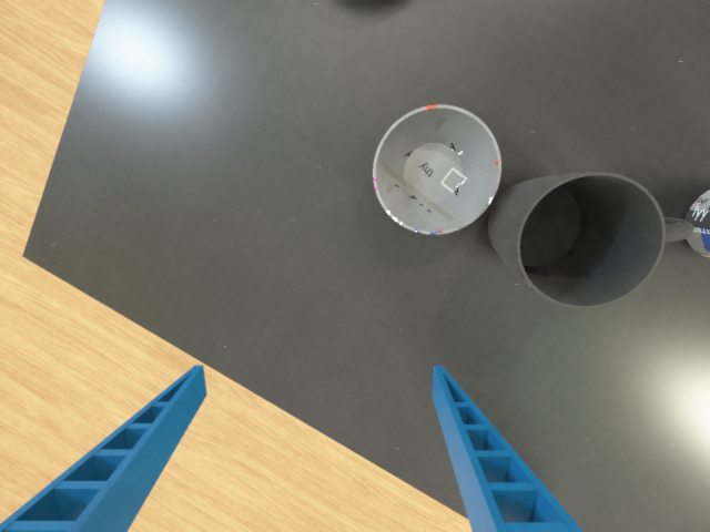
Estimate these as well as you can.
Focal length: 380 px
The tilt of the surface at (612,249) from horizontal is 88 deg.
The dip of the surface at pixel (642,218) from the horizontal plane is 90 deg.
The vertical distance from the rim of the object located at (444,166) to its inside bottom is 3 cm.
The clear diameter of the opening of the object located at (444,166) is 8 cm.
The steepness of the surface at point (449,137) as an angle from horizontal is 48 deg.
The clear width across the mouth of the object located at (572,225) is 7 cm.
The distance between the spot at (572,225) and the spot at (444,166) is 11 cm.
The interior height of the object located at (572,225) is 9 cm.
